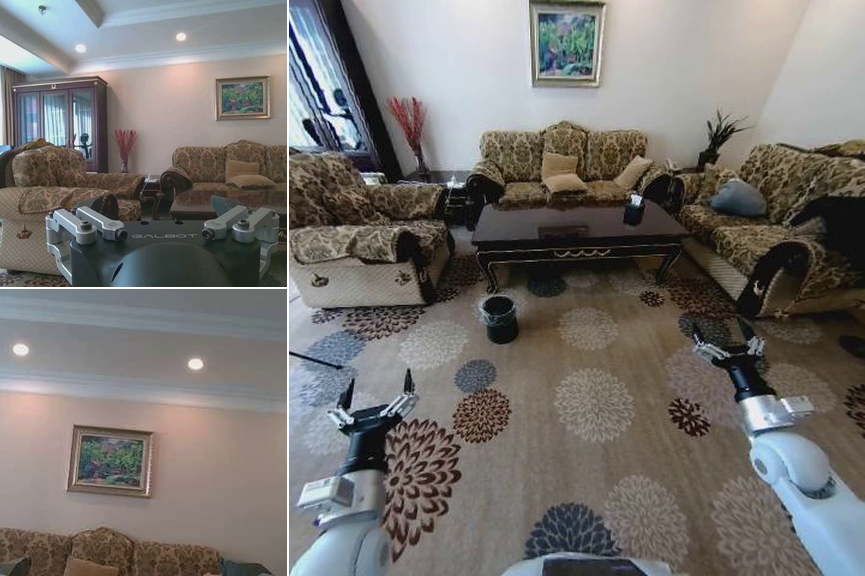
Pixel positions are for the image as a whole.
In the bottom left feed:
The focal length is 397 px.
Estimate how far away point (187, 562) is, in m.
3.34
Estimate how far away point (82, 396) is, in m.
3.91
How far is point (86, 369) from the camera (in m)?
3.77
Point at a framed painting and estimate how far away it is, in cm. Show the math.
Location: (112, 460)
Edges: (71, 458), (152, 465)
Span in the image = √((152 - 71)² + (465 - 458)²) = 81 px
Real span ≈ 78.1 cm
Distance = focal length · real span / span in the image = 397 · 78.1 / 81 = 382.8 cm
